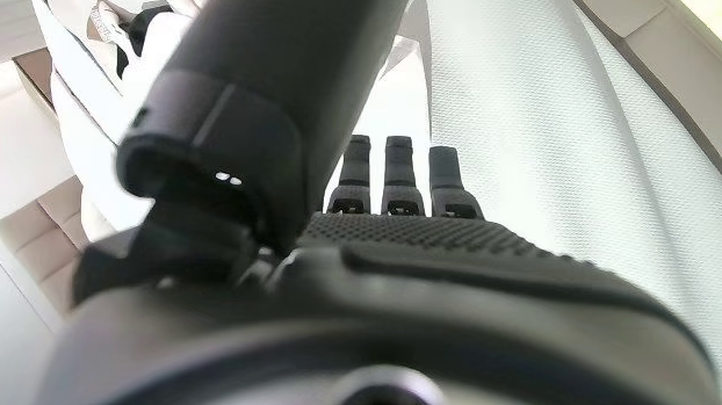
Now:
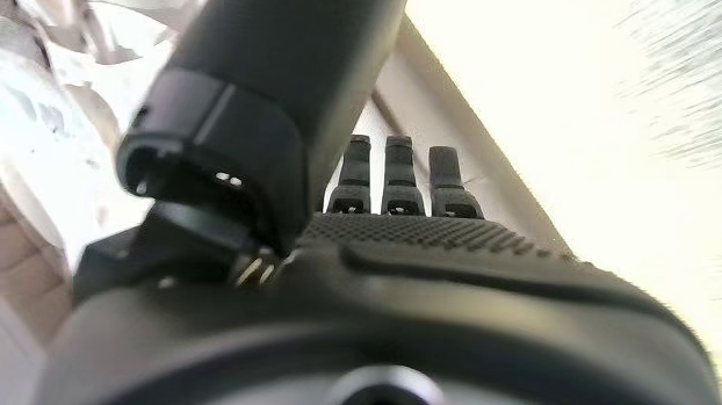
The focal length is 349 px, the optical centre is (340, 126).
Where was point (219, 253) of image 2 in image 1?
on the gripper
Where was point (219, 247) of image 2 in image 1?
on the gripper
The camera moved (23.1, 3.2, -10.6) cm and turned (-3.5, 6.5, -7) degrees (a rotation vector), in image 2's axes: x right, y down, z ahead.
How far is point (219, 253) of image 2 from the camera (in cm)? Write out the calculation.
In image 1: it moves with the camera, so can't triangulate
Depth: about 4.7 cm
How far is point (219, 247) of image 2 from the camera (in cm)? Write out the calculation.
In image 1: it moves with the camera, so can't triangulate
Depth: about 4.7 cm
